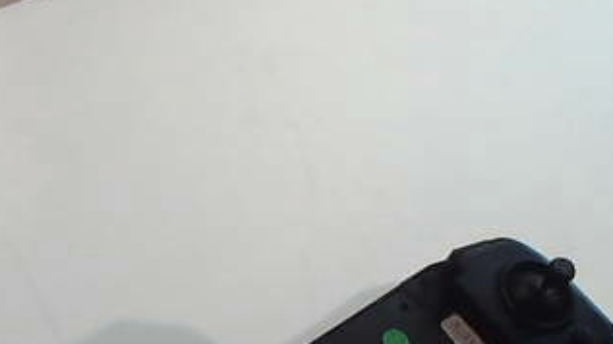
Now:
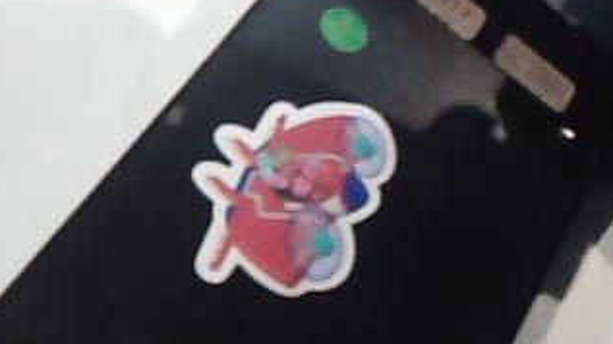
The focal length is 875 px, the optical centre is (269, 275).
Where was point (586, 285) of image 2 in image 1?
out of view
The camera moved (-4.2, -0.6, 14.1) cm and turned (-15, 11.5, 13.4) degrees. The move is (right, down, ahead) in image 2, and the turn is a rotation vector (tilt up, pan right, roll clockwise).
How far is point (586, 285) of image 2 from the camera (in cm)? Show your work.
Same point in image 1: out of view, so can't triangulate
Estimated depth ≈ 21.9 cm
